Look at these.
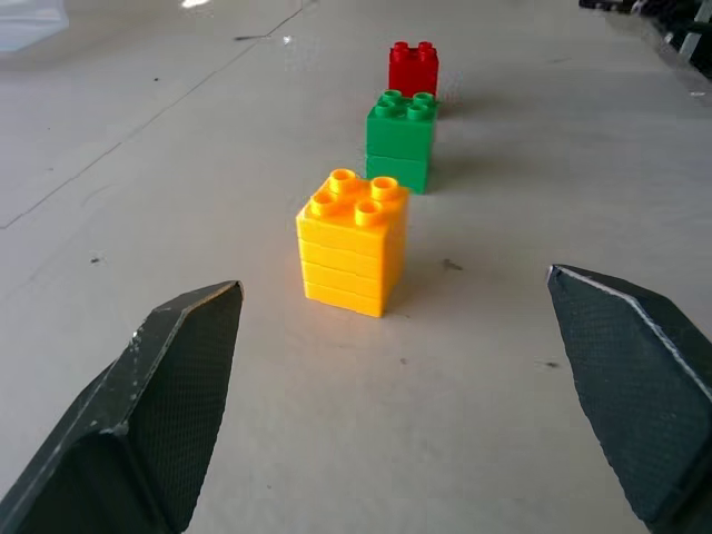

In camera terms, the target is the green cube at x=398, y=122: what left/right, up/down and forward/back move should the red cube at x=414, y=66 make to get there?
left 0.6 inches, then down 2.2 inches, then back 2.5 inches
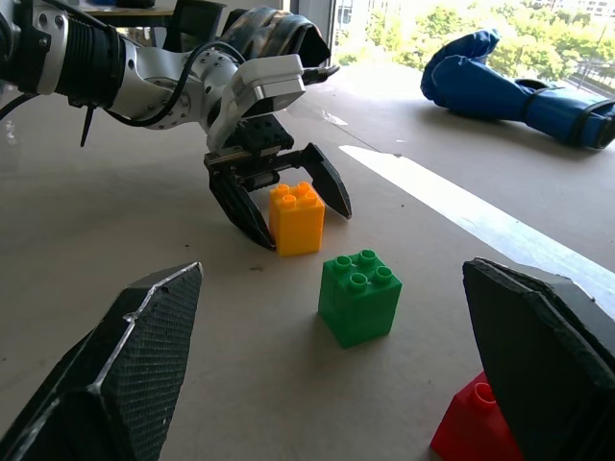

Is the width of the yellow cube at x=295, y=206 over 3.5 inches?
no
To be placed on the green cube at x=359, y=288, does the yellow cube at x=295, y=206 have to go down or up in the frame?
down
